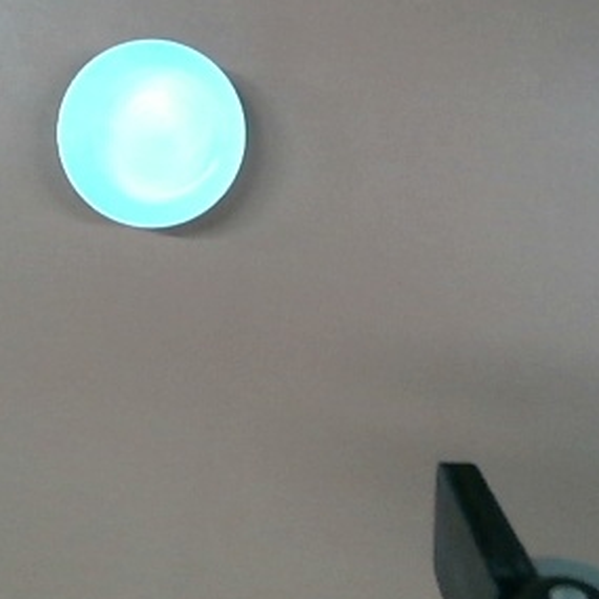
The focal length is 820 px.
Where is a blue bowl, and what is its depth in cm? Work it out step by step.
Pixel: (152, 127)
Edge pixels: (151, 40), (151, 228)
Span in pixels = 228 - 40 = 188 px
Actual span ≈ 12.4 cm
Distance from the camera = focal length · actual span / span in pixels = 820 · 12.4 / 188 = 54.1 cm
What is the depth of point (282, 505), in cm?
56.7
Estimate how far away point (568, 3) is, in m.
0.56
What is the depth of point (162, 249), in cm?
56.6
